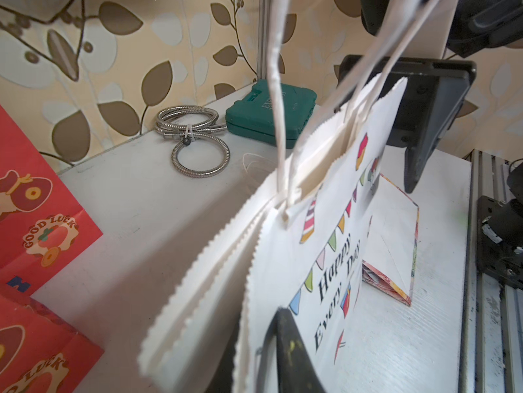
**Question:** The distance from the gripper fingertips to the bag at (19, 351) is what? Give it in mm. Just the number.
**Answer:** 220

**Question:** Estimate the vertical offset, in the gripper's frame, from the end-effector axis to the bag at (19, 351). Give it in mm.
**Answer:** down: 92

